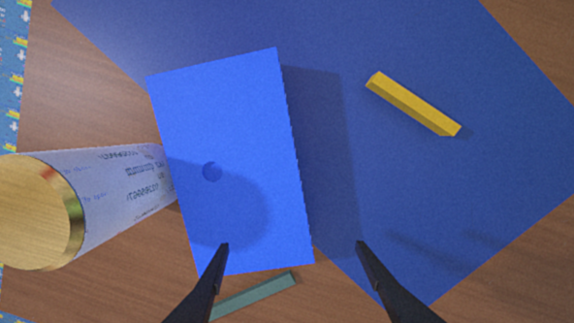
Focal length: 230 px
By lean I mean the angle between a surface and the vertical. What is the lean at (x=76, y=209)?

approx. 44 deg

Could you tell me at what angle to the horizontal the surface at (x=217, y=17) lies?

approx. 0 deg

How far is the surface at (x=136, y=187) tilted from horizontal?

approx. 90 deg

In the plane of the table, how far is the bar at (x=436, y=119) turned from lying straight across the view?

approx. 32 deg

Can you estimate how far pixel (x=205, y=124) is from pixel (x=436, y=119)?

approx. 19 cm

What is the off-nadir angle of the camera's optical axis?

approx. 8 deg

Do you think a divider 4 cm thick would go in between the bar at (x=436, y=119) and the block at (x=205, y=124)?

yes

